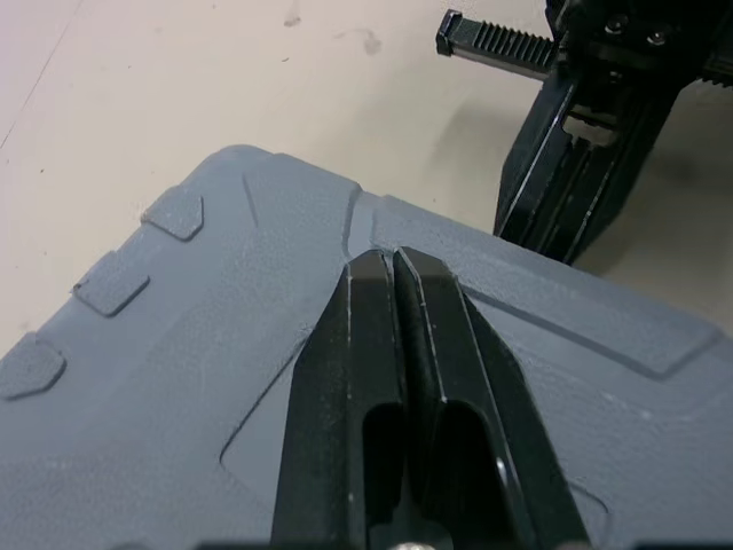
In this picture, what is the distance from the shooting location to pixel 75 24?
1.095ft

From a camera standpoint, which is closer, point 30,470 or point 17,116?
point 30,470

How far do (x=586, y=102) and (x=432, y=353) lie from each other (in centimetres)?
10.9

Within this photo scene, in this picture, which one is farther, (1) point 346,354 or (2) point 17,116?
(2) point 17,116

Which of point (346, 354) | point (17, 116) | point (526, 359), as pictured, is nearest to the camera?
point (346, 354)

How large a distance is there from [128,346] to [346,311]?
5.7cm

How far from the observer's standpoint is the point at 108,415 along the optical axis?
3.45 inches

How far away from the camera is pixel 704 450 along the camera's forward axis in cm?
7.5

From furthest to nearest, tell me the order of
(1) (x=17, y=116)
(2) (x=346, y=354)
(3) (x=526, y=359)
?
(1) (x=17, y=116)
(3) (x=526, y=359)
(2) (x=346, y=354)

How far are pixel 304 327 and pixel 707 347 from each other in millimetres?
80

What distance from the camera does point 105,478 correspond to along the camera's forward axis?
0.081 metres

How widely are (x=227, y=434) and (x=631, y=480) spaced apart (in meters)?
0.072

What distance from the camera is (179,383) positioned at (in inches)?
3.54

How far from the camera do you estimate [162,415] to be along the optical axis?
0.086 m

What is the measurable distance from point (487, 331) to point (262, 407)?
1.83 inches

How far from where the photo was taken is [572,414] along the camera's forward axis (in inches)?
3.22

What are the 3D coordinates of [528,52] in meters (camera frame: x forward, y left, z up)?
(0.150, -0.055, 0.076)

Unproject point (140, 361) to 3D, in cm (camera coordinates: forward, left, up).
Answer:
(9.4, 4.8, -1.9)

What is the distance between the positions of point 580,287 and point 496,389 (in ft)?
0.150

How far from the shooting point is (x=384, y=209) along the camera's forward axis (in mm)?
112

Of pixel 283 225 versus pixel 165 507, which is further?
pixel 283 225

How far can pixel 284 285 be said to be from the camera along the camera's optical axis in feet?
0.332

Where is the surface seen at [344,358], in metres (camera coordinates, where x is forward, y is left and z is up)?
(0.062, 0.003, -0.012)
